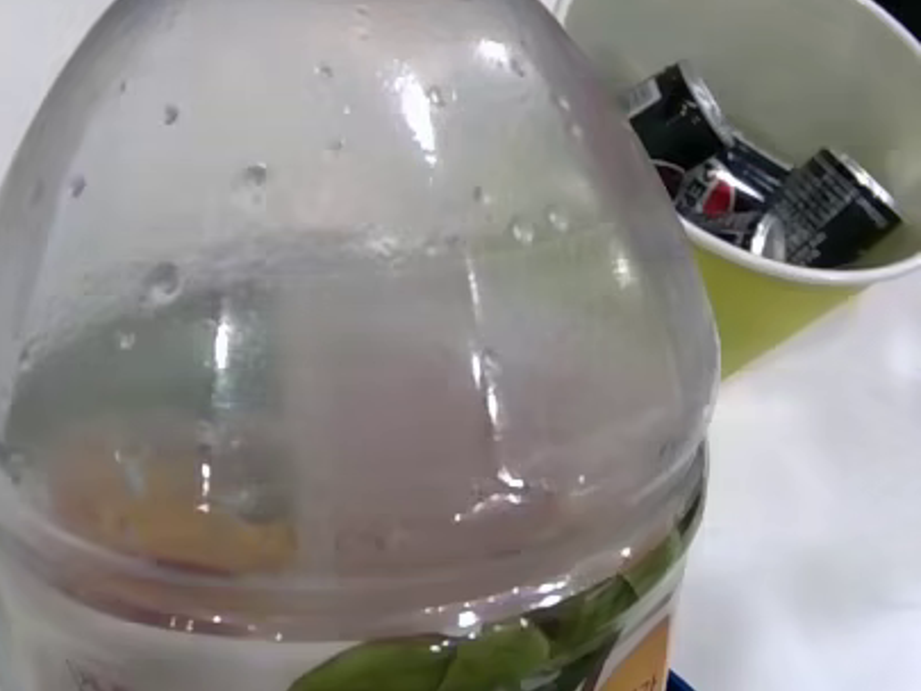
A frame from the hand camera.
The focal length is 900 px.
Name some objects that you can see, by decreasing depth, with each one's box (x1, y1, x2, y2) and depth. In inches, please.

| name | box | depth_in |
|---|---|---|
| black can | [725, 134, 794, 202] | 18.3 |
| black can | [675, 152, 766, 218] | 17.7 |
| black can | [621, 61, 732, 200] | 17.5 |
| black can | [684, 209, 787, 261] | 16.3 |
| black can | [773, 150, 903, 270] | 16.1 |

